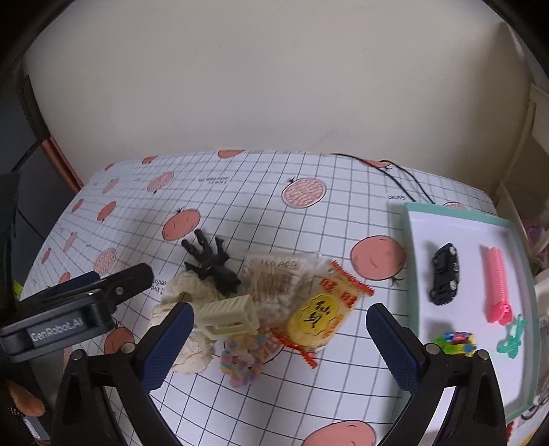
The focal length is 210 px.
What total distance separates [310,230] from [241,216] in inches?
4.18

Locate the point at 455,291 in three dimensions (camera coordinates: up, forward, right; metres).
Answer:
(-0.056, 0.159, 0.190)

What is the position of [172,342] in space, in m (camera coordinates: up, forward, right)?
(-0.044, 0.075, -0.046)

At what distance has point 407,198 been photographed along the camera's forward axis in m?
0.287

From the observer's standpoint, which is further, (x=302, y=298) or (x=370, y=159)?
(x=370, y=159)

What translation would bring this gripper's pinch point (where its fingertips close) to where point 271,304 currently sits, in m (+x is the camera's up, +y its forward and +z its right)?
(-0.028, 0.073, -0.008)

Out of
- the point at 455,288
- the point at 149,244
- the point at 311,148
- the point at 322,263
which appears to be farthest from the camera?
the point at 311,148

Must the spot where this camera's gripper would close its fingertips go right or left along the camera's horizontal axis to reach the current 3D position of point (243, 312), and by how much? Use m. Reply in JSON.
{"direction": "left", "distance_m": 0.032}

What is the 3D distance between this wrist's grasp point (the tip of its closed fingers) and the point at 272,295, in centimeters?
8.0

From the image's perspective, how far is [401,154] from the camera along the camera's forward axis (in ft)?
1.150

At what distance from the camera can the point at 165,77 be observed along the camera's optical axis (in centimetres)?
32.9

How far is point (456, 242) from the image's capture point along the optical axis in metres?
0.220

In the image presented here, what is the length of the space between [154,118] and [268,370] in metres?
0.621

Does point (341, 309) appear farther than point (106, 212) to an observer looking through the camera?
No

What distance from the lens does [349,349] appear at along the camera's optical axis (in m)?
0.184

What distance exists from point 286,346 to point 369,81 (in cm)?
41.4

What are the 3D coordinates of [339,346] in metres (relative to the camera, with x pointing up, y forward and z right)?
(-0.110, 0.189, 0.063)

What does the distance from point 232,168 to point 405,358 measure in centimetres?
41.3

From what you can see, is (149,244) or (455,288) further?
(149,244)

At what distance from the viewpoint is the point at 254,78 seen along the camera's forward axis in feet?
1.025

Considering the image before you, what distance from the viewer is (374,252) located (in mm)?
246

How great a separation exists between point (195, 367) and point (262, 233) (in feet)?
0.631

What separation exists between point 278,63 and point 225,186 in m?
0.253

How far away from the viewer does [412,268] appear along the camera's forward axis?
0.202m

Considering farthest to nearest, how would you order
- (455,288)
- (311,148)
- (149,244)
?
(311,148) → (149,244) → (455,288)

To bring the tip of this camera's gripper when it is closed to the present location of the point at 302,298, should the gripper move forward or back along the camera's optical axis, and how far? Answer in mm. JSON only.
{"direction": "forward", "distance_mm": 75}

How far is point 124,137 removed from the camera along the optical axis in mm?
508
